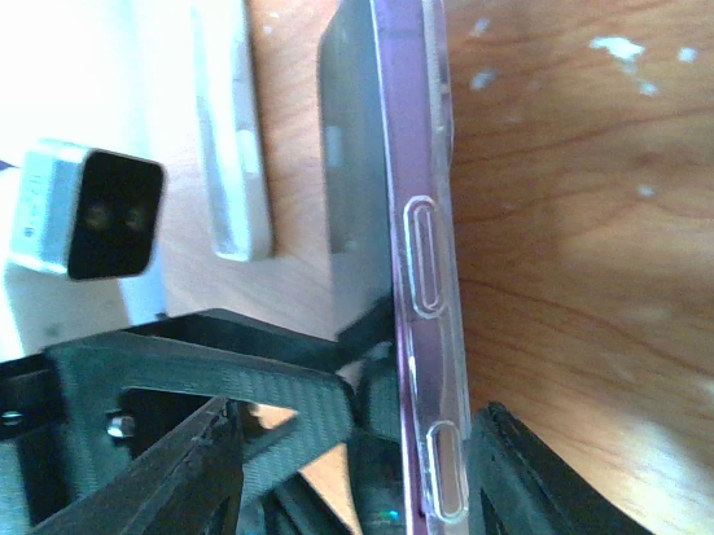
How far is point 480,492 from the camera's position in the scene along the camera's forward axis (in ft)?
0.296

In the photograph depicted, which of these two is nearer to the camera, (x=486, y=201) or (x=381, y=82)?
(x=381, y=82)

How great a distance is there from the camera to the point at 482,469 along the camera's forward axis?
0.289ft

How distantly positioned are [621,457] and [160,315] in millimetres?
624

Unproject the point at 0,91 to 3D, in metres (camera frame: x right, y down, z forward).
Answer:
(-0.380, -0.188, 0.523)

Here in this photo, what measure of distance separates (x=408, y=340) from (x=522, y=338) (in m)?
0.036

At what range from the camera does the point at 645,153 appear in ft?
0.281

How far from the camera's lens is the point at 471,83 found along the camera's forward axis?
0.118 m

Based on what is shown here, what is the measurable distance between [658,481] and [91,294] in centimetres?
19.1

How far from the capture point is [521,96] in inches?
4.18

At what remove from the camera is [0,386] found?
0.458ft

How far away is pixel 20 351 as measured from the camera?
0.175 metres

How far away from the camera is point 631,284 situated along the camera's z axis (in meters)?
0.092

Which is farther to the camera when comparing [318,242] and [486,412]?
[318,242]

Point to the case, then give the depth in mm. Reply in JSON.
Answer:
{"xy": [436, 198], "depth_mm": 93}

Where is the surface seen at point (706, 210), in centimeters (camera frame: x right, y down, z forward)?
(5.5, -0.9, 7.9)

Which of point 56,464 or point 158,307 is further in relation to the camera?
point 158,307

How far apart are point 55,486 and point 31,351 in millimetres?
52
